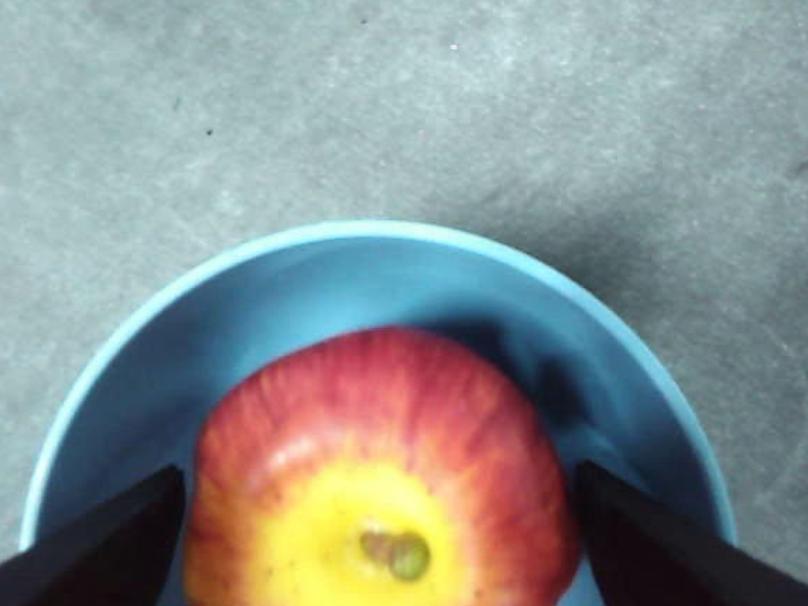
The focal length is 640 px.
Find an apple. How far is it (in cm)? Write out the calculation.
Position in the image: (383, 524)
Endpoints: (194, 499), (567, 499)
Apparent size = 567 - 194 = 373 px
True size ≈ 6.0 cm
Depth = focal length × true size / apparent size = 640 × 6.0 / 373 = 10.3 cm
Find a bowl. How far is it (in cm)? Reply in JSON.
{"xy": [288, 290], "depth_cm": 12.8}
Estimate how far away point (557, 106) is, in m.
0.168
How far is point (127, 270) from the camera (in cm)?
17.4
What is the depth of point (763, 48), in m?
0.164
